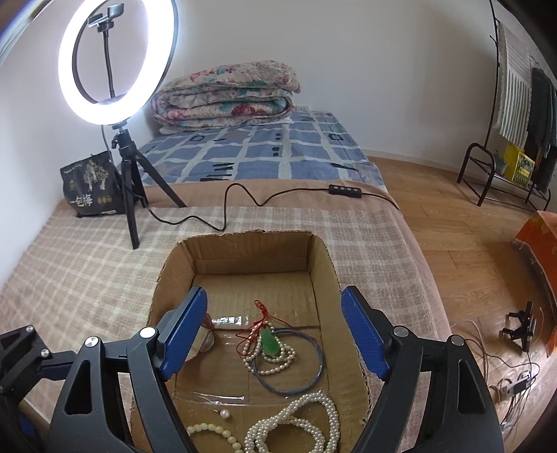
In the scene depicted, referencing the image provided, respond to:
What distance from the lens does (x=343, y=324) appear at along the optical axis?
0.527 ft

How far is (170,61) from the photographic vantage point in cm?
17.7

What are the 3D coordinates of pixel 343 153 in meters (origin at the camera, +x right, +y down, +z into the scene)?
(0.222, -0.251, 0.634)

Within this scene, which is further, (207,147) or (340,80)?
(340,80)

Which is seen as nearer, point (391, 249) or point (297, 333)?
point (297, 333)

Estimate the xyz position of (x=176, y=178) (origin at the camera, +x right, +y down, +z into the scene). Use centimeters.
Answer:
(-26.5, -14.3, 52.8)

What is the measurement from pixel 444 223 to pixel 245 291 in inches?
42.06

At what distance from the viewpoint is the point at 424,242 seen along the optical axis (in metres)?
0.748

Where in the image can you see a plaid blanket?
(87, 251)

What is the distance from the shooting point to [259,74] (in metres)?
0.728

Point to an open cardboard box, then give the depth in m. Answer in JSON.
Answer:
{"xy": [251, 251], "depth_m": 0.252}

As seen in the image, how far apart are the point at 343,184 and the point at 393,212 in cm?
13.1

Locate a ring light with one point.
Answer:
(117,63)

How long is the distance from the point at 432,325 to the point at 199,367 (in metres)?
0.262

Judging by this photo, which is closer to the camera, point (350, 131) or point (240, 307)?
point (240, 307)

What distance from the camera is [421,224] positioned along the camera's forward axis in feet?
2.730

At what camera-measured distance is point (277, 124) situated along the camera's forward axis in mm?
906

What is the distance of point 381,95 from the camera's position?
109.6 centimetres

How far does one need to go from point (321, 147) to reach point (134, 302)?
0.685 m

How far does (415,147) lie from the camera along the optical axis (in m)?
1.286
